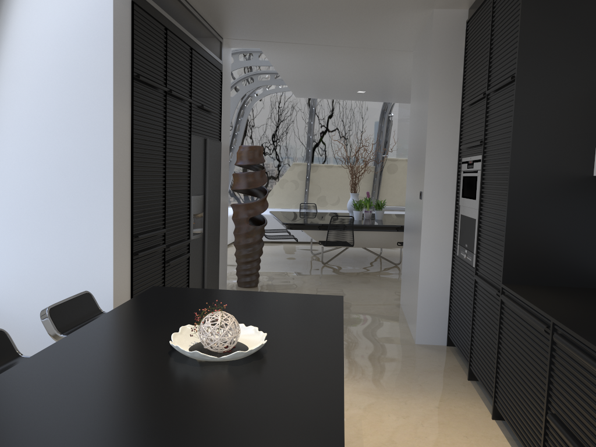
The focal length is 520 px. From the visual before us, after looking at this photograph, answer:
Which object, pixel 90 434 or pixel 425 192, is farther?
pixel 425 192

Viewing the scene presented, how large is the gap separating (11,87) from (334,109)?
8.21m

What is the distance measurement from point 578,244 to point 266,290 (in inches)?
163

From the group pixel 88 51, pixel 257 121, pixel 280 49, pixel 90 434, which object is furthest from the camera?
pixel 257 121

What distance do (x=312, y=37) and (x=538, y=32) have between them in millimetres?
2825

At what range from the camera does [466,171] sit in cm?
412

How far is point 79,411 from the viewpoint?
4.26ft

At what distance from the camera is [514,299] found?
2922mm

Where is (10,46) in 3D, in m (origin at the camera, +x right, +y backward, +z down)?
(-1.77, -3.18, -1.09)

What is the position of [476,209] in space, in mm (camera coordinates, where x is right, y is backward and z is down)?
(1293, -3742, -103)

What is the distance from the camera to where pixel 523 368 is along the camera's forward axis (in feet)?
8.95

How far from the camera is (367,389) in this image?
3.59m

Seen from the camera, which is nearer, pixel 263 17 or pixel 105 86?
pixel 105 86

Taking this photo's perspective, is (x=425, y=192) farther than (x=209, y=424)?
Yes

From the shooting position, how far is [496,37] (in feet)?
11.3

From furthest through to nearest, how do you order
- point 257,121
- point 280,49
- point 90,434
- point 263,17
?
point 257,121
point 280,49
point 263,17
point 90,434

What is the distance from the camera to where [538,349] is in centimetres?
254

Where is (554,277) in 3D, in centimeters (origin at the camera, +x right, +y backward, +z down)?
(153, -308, 32)

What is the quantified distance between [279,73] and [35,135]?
4.59 meters

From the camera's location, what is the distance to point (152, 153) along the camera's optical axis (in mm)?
3760

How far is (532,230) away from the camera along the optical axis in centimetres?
307

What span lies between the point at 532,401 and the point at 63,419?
88.4 inches

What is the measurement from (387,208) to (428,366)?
25.8 ft
